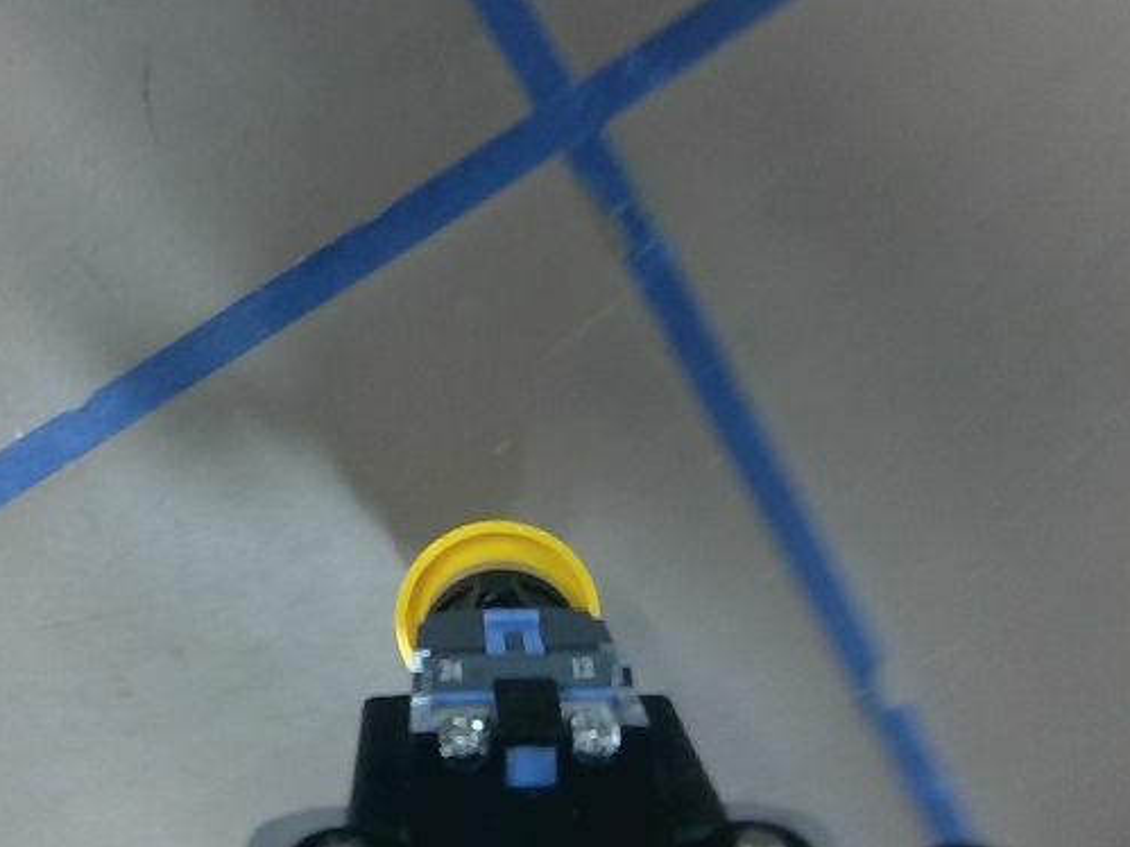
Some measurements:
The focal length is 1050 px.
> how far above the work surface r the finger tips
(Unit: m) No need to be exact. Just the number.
0.08
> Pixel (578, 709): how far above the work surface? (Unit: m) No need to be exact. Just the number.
0.10
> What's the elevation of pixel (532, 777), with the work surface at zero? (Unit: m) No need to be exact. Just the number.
0.11
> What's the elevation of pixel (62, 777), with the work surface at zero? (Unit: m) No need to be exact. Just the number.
0.00
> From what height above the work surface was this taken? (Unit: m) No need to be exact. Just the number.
0.22
